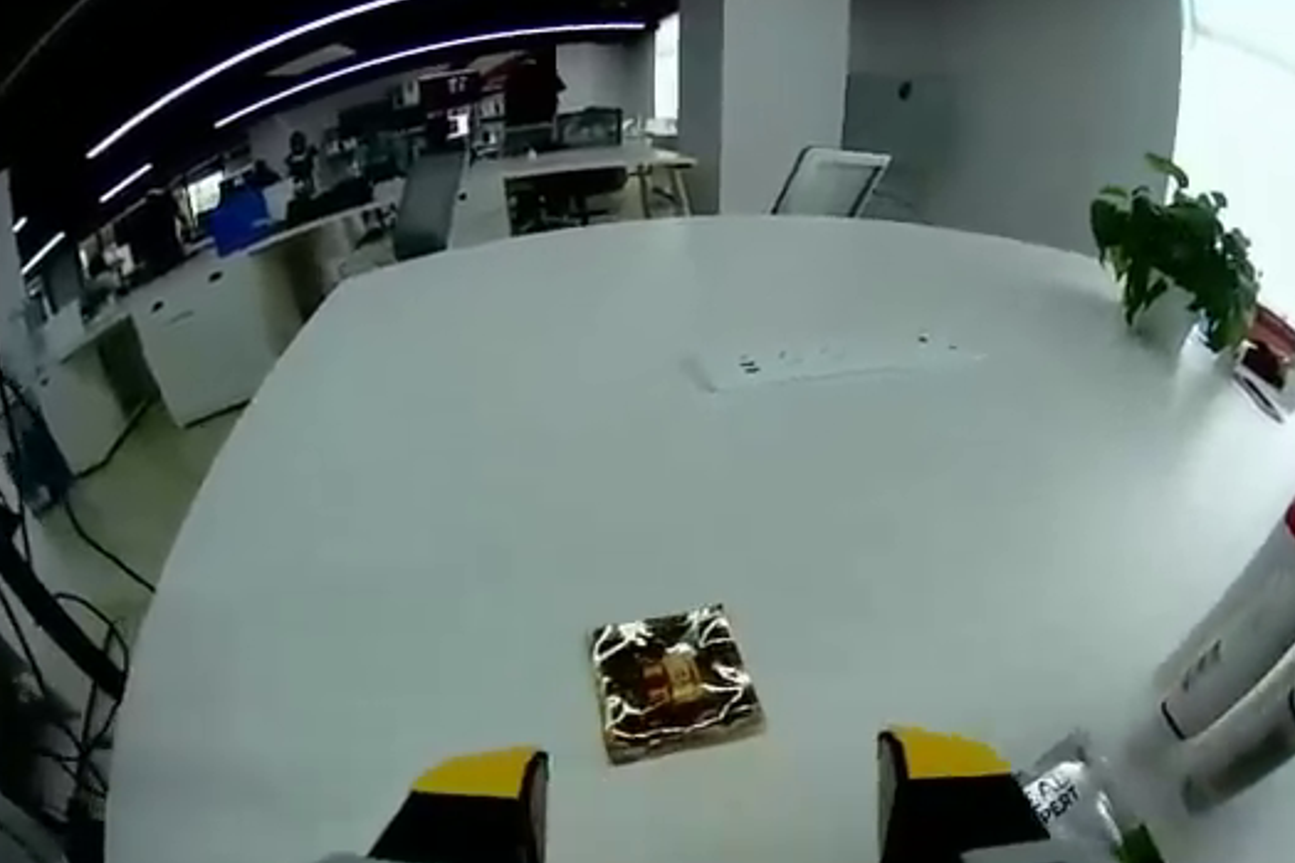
Can I get the width of the crinkled gold foil packet at (678, 691)?
1. 3.2 centimeters
2. 6.3 centimeters
2

What is the depth value of the crinkled gold foil packet at (678, 691)?
1. 94.6 centimeters
2. 20.5 centimeters
3. 203.2 centimeters
4. 44.1 centimeters
2

